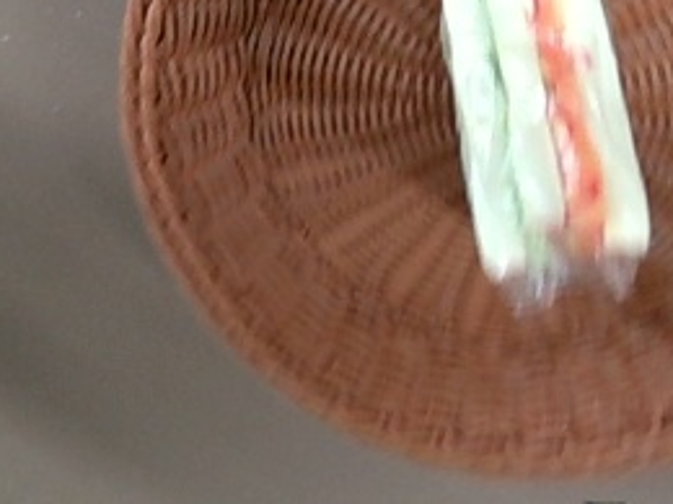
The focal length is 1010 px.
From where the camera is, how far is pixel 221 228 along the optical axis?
40.6cm

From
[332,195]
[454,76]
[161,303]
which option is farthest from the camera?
[161,303]

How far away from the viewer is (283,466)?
49.0 centimetres

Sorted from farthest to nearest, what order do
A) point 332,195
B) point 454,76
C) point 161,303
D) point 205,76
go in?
point 161,303, point 332,195, point 205,76, point 454,76

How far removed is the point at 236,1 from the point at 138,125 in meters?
0.062

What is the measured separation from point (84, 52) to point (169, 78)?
0.231ft

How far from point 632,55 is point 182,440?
0.278 m

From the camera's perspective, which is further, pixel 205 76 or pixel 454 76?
pixel 205 76

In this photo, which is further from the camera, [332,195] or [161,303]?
[161,303]

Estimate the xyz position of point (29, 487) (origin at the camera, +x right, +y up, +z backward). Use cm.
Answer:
(-15.6, -11.9, -52.3)

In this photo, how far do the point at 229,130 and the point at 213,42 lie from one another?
0.038 m

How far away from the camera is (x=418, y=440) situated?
0.409 m

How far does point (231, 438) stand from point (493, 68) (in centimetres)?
25.2

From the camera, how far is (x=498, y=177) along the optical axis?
295 millimetres

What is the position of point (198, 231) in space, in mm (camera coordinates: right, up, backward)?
(-54, 9, -397)

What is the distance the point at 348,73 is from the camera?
0.395 meters

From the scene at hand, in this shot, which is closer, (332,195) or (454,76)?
(454,76)

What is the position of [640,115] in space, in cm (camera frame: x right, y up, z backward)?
(11.7, 5.3, -37.9)

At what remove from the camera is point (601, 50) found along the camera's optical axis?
30.1cm

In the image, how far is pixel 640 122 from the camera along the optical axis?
14.99 inches

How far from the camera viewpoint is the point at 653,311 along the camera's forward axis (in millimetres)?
410

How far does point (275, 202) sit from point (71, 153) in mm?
98

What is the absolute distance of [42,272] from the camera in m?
0.474
